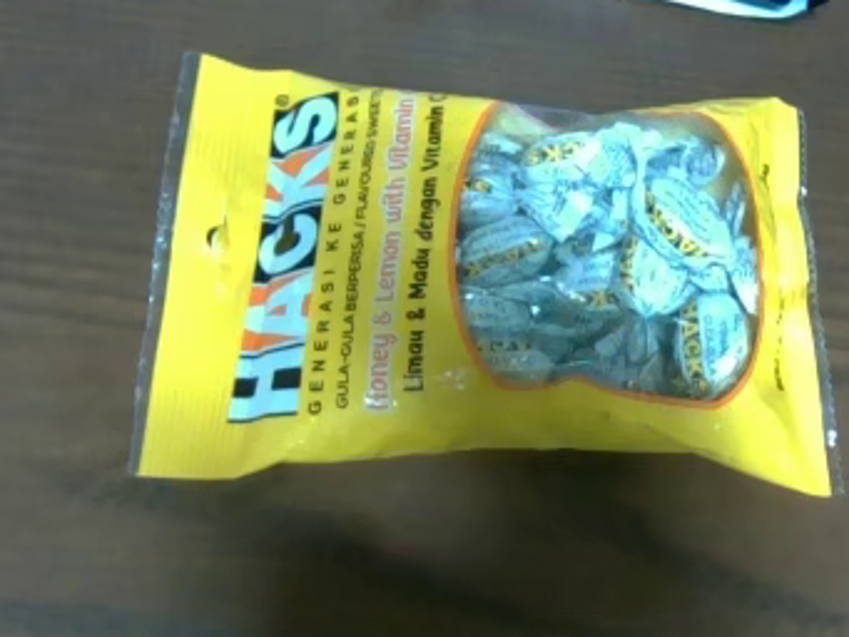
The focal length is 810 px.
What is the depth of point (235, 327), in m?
0.196
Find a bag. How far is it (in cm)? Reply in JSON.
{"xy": [466, 274], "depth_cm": 18.6}
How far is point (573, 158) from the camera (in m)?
0.196
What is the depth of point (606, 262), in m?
0.192
